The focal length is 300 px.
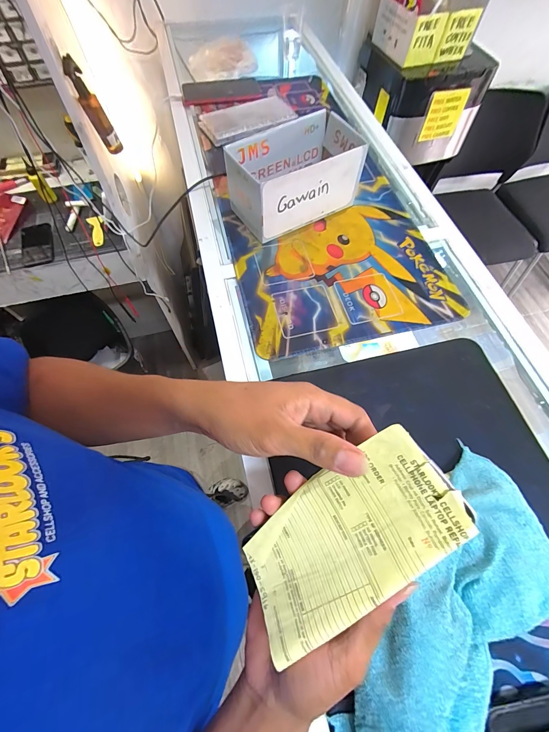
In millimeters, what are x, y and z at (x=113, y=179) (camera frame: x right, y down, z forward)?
(-422, -487, 785)

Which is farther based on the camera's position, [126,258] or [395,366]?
[126,258]

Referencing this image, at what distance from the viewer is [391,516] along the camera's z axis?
198 mm

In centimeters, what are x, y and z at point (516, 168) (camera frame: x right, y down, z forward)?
(117.6, -95.9, 146.0)

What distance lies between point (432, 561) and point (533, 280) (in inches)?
91.81

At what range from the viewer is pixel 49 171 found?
938 millimetres

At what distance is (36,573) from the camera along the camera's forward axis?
0.469 feet

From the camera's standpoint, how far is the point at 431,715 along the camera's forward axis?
0.658 feet

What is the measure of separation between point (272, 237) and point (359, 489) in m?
0.37

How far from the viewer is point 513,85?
123.1 cm

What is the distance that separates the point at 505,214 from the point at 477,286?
1524mm

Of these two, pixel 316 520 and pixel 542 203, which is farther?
pixel 542 203

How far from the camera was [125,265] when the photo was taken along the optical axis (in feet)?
2.81

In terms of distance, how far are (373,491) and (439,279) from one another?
354 mm

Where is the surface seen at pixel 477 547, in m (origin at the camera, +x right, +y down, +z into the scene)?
(0.183, 0.164, 0.271)

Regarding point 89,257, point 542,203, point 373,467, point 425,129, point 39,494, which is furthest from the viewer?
point 542,203

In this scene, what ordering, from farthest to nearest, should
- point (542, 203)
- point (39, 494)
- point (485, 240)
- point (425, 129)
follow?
point (542, 203), point (485, 240), point (425, 129), point (39, 494)

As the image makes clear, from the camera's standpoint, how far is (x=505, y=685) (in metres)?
0.25

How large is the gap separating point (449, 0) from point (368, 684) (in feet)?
4.95

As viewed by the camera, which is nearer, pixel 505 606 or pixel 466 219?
pixel 505 606

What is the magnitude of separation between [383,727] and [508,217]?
1966mm

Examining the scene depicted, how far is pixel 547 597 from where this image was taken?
254 mm

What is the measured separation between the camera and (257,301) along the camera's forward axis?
40.7cm
